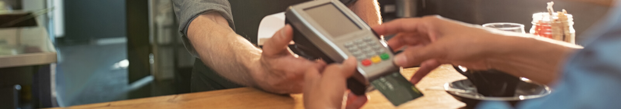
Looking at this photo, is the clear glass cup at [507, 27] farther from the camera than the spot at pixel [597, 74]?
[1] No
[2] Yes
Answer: [2] Yes
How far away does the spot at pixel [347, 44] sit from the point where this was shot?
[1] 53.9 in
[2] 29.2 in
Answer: [2] 29.2 in
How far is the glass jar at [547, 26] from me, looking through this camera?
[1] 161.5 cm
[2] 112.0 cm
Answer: [2] 112.0 cm
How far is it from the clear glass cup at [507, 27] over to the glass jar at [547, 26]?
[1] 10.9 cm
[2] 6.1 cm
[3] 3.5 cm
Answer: [1] 10.9 cm
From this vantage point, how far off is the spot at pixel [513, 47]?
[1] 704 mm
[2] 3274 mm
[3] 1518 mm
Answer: [1] 704 mm
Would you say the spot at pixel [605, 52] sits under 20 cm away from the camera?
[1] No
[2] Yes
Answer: [1] No
